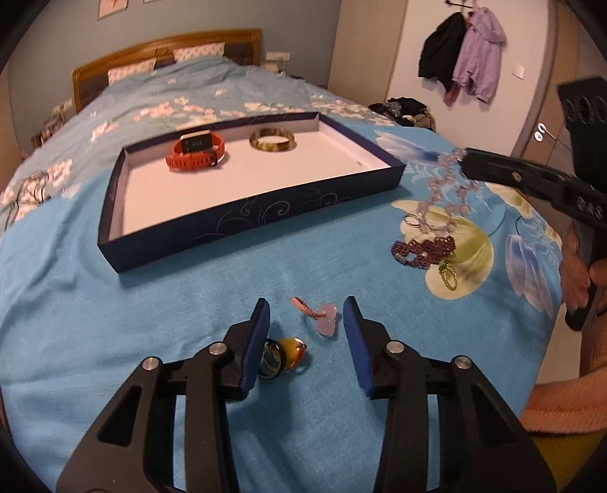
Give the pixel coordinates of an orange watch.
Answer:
(195, 152)

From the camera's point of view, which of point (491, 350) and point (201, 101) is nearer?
point (491, 350)

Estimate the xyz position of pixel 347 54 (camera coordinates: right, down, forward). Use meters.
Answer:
(0.420, -1.946, 1.784)

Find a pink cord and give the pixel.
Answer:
(323,322)

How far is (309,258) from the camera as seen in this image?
0.554 ft

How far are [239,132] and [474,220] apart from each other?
0.330m

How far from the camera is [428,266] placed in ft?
0.581

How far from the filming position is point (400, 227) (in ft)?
0.677

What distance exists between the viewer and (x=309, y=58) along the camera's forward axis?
1.910 metres

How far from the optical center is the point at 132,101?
637 mm

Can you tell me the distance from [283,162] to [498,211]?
0.316 meters

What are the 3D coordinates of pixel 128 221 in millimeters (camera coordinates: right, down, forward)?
(-164, -21, 168)

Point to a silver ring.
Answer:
(412,221)

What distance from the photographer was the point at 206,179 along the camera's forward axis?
0.721ft

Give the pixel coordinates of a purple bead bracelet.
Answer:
(423, 250)

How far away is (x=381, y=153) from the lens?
0.855 feet

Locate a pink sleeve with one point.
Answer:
[562, 410]

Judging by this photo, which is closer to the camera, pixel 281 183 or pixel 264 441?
pixel 264 441

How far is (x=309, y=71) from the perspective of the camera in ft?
6.666

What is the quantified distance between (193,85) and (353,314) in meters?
1.531

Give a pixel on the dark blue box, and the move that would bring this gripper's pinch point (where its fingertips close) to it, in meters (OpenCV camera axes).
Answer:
(250,224), offset (-0.043, -0.050, 0.047)

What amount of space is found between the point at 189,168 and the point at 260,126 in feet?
0.420

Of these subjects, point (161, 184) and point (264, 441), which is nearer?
point (264, 441)
